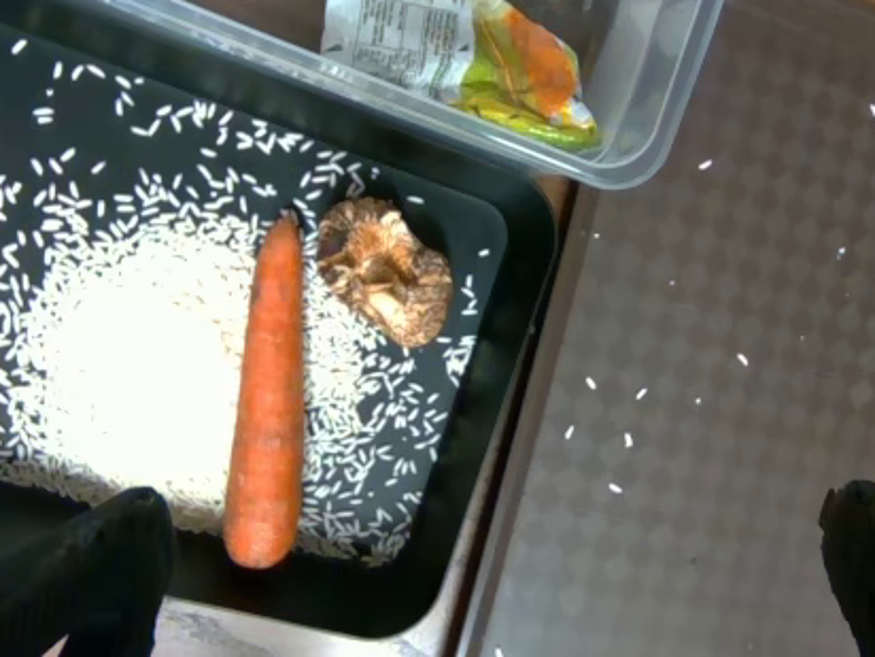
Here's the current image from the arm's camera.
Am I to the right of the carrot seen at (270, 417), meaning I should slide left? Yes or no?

Yes

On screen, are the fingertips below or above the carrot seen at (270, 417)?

Below

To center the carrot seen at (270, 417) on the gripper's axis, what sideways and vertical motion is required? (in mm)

Left by 87 mm, down by 91 mm

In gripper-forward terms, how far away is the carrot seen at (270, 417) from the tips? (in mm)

141 mm

